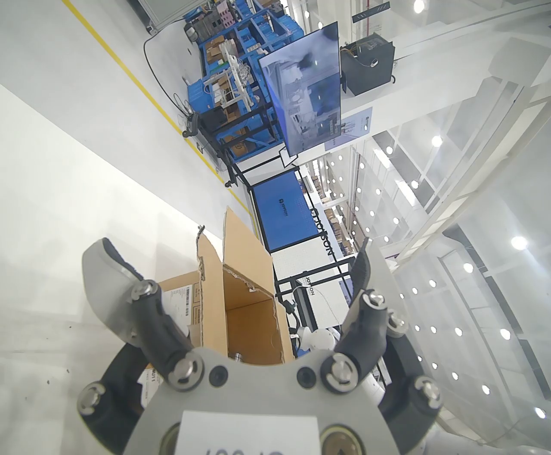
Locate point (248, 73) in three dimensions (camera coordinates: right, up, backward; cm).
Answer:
(-18.9, 202.6, -257.7)

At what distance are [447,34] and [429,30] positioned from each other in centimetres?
28.2

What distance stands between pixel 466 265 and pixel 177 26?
7432 mm

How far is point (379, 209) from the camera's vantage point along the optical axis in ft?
18.52

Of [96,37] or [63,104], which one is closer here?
[63,104]

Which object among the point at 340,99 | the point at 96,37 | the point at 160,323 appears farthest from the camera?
the point at 340,99

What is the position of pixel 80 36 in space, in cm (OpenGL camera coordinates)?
(-126.2, 134.0, -124.1)

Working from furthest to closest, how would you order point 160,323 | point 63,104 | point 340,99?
point 340,99 > point 63,104 > point 160,323

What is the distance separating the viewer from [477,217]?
12.679 feet

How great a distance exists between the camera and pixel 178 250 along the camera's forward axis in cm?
50.3

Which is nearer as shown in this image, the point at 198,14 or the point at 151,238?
the point at 151,238

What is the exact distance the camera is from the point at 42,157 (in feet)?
0.91

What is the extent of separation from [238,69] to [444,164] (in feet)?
13.96

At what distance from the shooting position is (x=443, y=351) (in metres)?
4.97

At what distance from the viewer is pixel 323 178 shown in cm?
571.0

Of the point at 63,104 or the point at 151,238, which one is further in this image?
the point at 63,104

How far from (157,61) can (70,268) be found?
2.97 m

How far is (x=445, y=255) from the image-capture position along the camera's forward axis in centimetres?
467.4

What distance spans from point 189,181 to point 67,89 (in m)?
1.10

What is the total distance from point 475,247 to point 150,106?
594.9cm

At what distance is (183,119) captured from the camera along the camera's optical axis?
2378 millimetres

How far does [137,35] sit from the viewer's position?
6.513ft

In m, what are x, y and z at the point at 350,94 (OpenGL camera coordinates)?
(1.369, 2.151, -3.152)
